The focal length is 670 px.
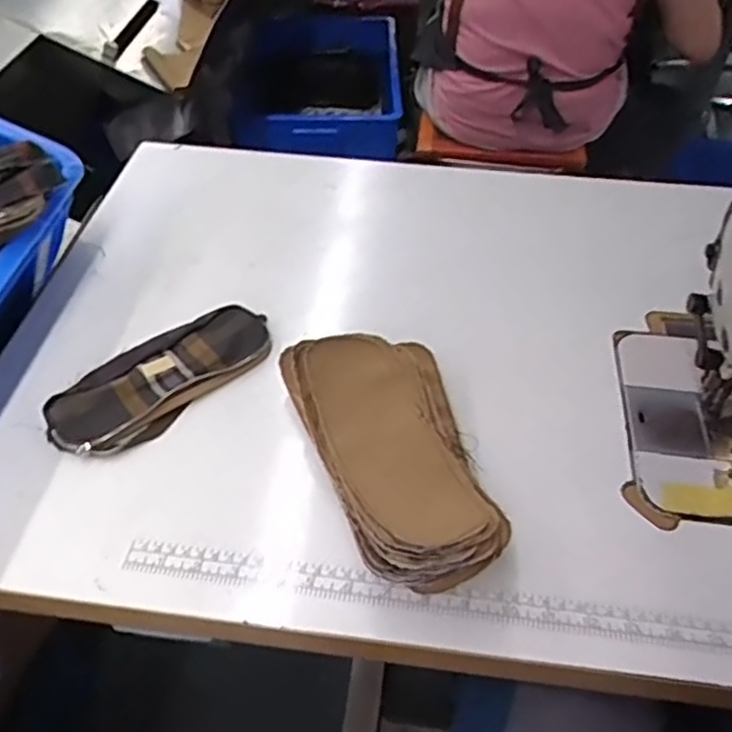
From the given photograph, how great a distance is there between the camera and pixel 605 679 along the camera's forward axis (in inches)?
16.23

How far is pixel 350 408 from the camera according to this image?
0.479 metres

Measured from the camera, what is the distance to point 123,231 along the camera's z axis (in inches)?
26.31

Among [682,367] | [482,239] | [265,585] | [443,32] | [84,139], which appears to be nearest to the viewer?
[265,585]

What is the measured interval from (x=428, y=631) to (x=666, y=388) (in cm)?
28.3

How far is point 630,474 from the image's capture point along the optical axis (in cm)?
49.8

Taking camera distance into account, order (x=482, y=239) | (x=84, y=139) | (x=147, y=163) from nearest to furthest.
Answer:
1. (x=147, y=163)
2. (x=482, y=239)
3. (x=84, y=139)

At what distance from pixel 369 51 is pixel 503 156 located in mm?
555

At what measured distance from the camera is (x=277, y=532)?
465 millimetres

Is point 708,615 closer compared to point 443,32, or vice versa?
point 708,615

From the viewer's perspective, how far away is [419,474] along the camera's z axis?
44.9 centimetres

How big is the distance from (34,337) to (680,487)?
0.528 meters

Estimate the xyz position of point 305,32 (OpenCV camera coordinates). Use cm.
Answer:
(-15.3, -84.1, 169.2)

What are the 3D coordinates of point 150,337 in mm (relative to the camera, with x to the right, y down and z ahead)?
(-182, -24, 569)

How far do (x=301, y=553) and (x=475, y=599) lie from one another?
0.386ft

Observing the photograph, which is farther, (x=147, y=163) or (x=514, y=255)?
(x=514, y=255)

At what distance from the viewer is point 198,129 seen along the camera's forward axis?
4.470ft

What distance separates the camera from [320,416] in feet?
1.557

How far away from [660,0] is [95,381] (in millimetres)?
1115

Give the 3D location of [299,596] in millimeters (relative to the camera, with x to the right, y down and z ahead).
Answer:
(-43, 149, 436)

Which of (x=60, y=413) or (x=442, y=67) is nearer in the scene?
(x=60, y=413)

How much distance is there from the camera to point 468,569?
402mm

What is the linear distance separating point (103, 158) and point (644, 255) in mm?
1093
